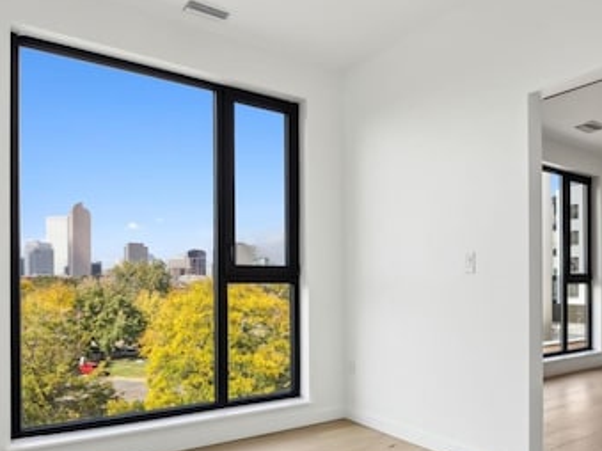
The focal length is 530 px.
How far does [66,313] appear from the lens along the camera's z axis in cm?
324

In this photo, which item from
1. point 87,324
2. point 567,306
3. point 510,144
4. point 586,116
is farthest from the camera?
point 567,306

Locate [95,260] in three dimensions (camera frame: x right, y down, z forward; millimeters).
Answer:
(-1173, 221, 3321)

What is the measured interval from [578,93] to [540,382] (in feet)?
9.11

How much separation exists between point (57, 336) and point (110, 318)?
0.94ft

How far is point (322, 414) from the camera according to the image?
3.76m

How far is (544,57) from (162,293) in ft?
8.41

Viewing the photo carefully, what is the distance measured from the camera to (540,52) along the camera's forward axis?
2571 millimetres

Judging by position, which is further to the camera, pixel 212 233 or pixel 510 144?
pixel 212 233

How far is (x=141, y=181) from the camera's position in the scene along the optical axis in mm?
3536

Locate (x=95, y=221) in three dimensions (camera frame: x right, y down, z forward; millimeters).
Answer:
(-1174, -5, 3357)

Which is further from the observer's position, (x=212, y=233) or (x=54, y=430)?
(x=212, y=233)

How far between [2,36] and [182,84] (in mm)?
961

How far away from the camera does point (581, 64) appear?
7.79 feet

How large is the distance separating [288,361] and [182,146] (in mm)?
1641

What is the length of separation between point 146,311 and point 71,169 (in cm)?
92

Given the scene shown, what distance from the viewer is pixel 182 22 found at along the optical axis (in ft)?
11.5

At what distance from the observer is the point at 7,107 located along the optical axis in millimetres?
3055

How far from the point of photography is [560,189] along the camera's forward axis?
236 inches

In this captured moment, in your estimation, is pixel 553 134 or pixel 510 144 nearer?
pixel 510 144

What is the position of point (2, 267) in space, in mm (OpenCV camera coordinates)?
(-1485, 232, 2958)

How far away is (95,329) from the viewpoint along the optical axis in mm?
3290

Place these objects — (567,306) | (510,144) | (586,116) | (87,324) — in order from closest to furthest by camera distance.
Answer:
(510,144) → (87,324) → (586,116) → (567,306)
